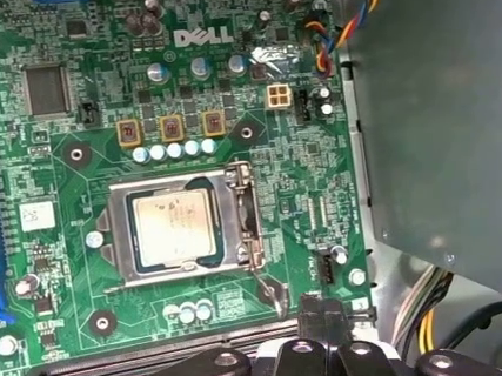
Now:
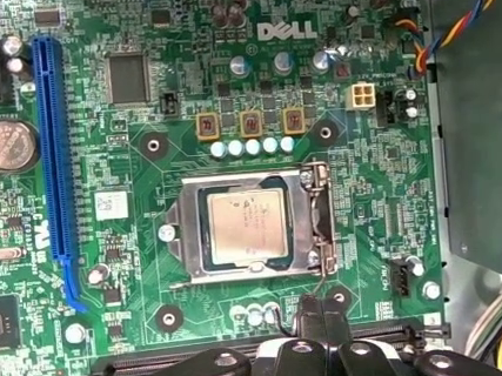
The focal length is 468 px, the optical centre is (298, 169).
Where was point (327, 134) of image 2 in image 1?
[248, 134]
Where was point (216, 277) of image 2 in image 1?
[149, 279]
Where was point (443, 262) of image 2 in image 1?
[368, 250]
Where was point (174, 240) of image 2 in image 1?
[105, 245]
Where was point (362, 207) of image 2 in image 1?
[286, 202]
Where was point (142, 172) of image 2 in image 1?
[67, 181]
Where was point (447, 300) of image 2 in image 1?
[374, 285]
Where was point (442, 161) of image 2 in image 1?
[362, 154]
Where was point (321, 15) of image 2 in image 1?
[236, 20]
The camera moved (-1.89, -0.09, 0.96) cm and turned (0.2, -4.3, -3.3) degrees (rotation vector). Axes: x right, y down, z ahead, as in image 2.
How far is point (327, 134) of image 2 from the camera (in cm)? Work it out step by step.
In image 1: (248, 134)
Lens distortion: small
Corrected for the turn = (248, 134) rotated by (-0.2, 4.3, 3.3) degrees = (285, 134)
Parallax in x = 285 - 327 = -42 px
Pixels from centre = 285 - 298 = -13 px
Depth = (focal length * move right - pixels from centre * move ahead) / parallax = (468 * (-1.89) - (-13) * 0.96) / (-42) = (-884.52 - (-12.48)) / (-42) = -872.04 / (-42) = 20.8 cm
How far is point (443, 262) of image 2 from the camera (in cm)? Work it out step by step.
In image 1: (368, 250)
Lens distortion: small
Corrected for the turn = (368, 250) rotated by (-0.2, 4.3, 3.3) degrees = (399, 258)
Parallax in x = 399 - 443 = -44 px
Pixels from centre = 399 - 298 = 101 px
Depth = (focal length * move right - pixels from centre * move ahead) / parallax = (468 * (-1.89) - 101 * 0.96) / (-44) = (-884.52 - 96.96) / (-44) = -981.48 / (-44) = 22.3 cm
